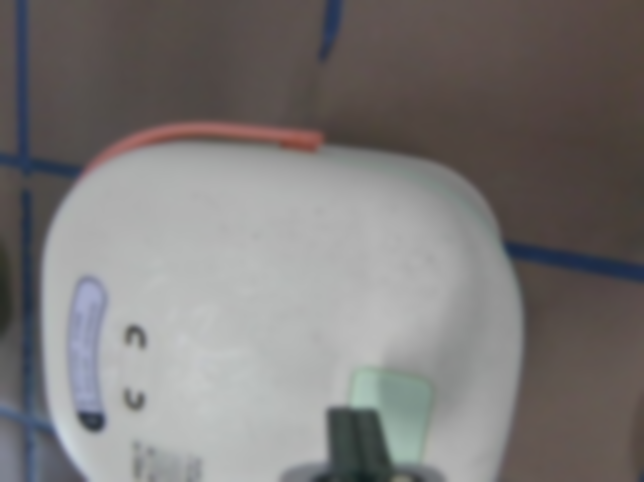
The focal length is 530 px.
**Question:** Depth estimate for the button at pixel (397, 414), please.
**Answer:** 16.6 centimetres.

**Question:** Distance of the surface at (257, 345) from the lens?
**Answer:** 17.4 centimetres.

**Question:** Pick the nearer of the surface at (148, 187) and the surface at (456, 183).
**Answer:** The surface at (148, 187).

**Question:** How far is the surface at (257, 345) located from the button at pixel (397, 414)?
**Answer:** 5.0 centimetres.

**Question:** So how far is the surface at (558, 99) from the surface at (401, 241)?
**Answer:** 19.5 centimetres.

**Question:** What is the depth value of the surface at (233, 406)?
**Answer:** 18.2 centimetres.

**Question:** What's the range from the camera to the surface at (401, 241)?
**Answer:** 15.9 centimetres.

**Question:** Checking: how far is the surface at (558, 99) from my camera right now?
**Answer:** 29.9 centimetres.

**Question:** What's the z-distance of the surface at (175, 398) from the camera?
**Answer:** 18.9 centimetres.

